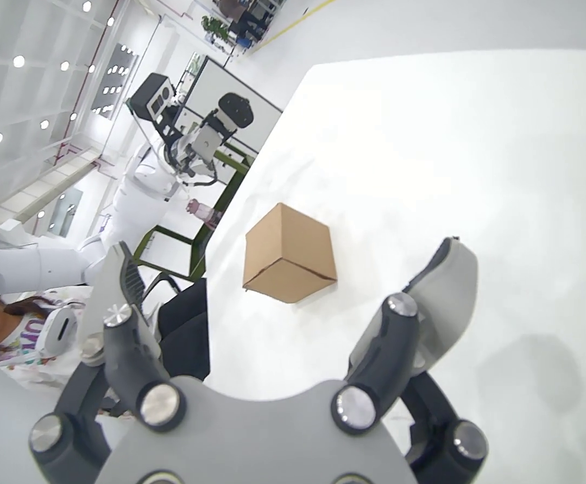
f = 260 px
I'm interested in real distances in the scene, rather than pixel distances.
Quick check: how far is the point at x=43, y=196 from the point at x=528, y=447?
6.612 m
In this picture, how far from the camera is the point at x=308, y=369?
0.301 m
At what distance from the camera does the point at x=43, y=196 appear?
4.412 m
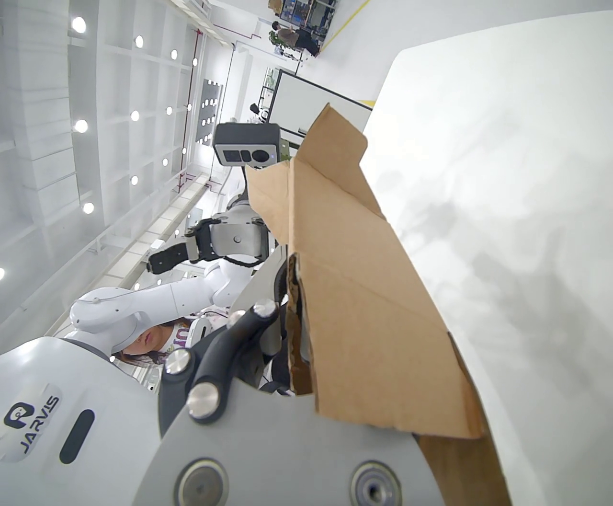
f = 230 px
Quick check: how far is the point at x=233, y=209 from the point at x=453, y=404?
0.266 m
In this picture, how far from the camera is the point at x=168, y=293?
0.512 m
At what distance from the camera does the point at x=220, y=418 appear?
0.053 m
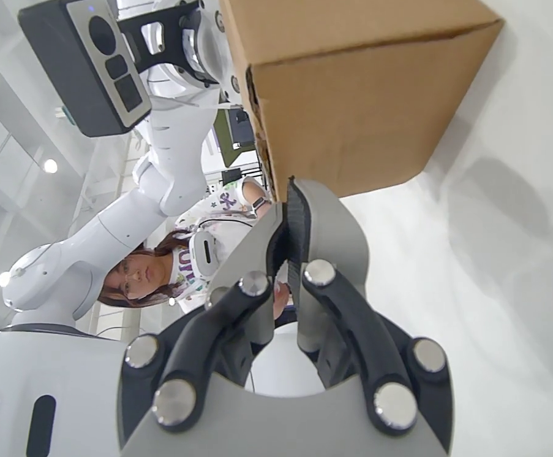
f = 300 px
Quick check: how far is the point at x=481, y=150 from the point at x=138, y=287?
0.990 m
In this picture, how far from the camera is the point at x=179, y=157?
0.448 m
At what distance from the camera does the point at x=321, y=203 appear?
0.098 m
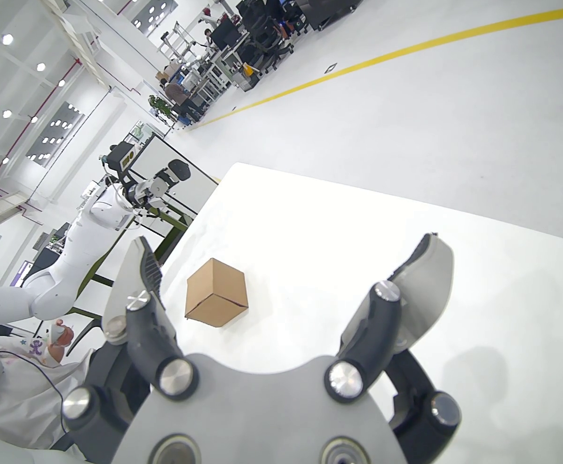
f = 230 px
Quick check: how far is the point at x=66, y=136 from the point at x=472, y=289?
7.444 m
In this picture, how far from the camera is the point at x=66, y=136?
4.812 m
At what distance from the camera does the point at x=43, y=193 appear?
4.491 m
